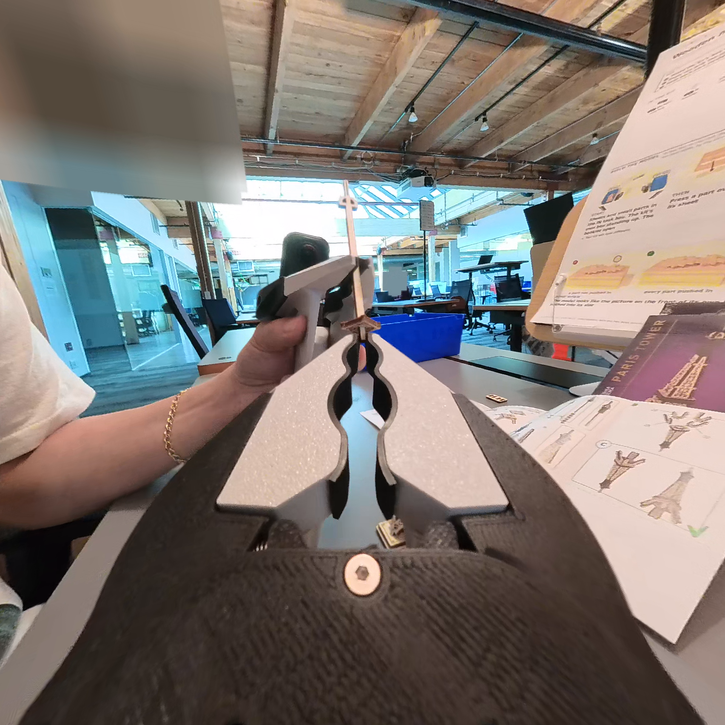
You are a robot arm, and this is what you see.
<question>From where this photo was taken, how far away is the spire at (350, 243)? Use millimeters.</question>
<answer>162 millimeters</answer>
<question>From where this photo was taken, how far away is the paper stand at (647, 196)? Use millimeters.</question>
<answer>374 millimeters</answer>
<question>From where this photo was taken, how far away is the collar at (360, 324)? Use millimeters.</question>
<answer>151 millimeters</answer>
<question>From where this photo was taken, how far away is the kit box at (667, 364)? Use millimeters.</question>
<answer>265 millimeters</answer>
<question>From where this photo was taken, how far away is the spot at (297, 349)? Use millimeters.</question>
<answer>218 millimeters</answer>
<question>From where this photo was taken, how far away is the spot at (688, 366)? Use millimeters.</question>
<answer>252 millimeters</answer>
